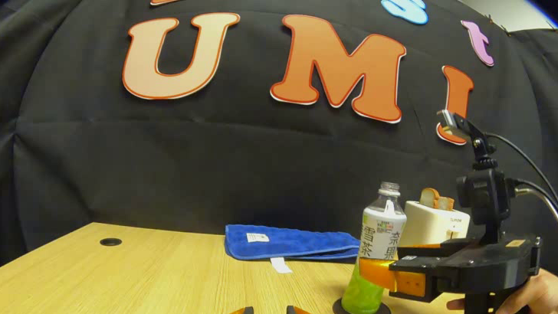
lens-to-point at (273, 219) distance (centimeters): 60.8
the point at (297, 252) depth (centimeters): 50.2
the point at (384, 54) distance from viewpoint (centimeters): 59.8
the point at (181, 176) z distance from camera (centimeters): 58.8
